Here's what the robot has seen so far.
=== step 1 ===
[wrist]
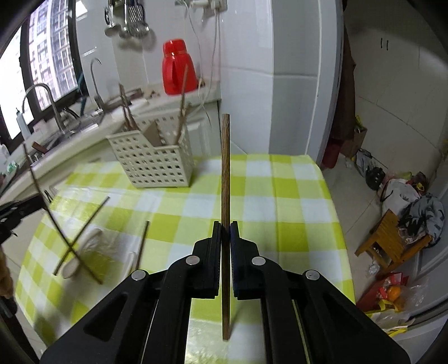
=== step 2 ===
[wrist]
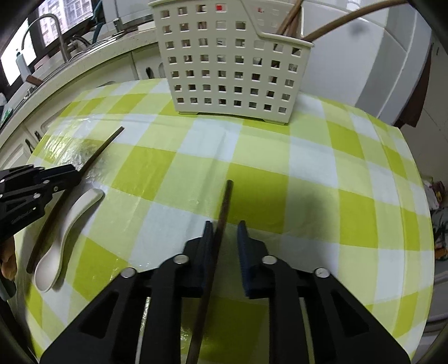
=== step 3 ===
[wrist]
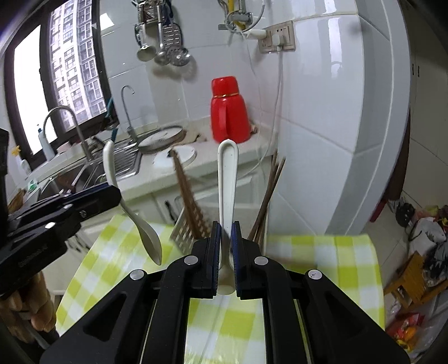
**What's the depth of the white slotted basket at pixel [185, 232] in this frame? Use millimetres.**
282 mm

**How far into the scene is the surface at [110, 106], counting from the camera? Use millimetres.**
797 mm

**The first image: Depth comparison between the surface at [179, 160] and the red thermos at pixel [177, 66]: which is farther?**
the red thermos at pixel [177, 66]

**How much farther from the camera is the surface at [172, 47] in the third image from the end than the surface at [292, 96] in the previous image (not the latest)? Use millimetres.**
326 mm

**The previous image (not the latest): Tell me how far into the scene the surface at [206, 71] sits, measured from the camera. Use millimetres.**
147 mm

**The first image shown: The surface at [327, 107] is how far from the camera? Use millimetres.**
423 mm

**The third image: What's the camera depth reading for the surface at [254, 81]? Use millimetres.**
559 mm

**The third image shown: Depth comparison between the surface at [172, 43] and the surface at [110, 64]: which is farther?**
the surface at [110, 64]

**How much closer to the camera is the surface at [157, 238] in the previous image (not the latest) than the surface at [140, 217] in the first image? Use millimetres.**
185 mm

